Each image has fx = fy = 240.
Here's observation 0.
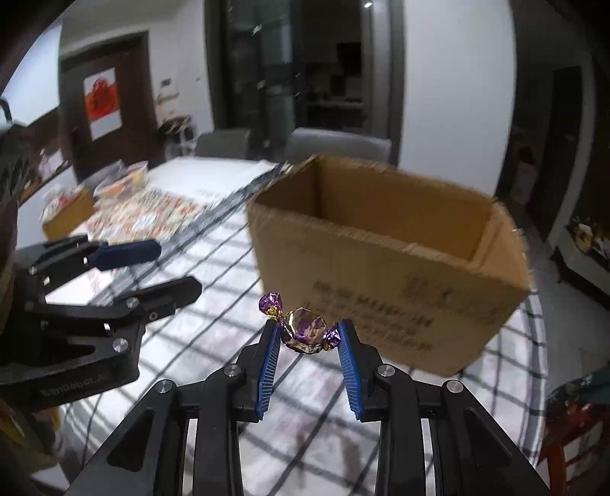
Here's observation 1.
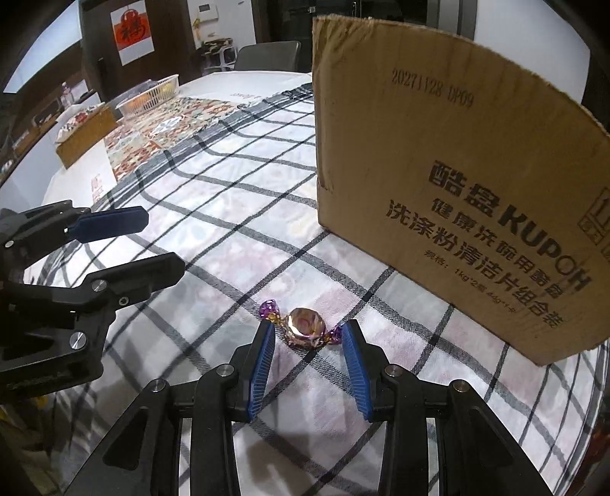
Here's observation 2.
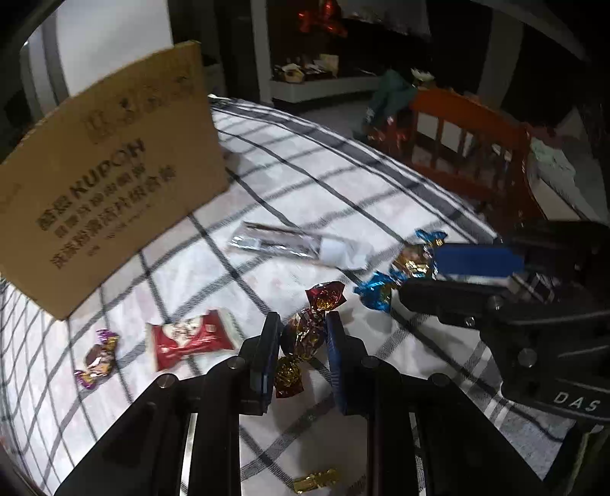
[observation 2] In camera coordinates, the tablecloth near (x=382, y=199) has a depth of 0.207 metres.
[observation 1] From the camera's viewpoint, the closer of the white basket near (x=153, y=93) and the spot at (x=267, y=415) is the spot at (x=267, y=415).
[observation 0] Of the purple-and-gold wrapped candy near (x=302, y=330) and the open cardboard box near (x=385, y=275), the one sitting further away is the open cardboard box.
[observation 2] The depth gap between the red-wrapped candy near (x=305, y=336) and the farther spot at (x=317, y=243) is 0.045 metres.
